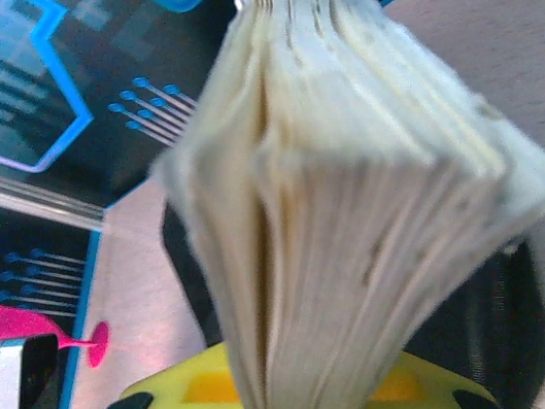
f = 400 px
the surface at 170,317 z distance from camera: 56.6 centimetres
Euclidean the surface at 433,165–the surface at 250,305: 3.0 centimetres
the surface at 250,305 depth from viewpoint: 5.5 centimetres
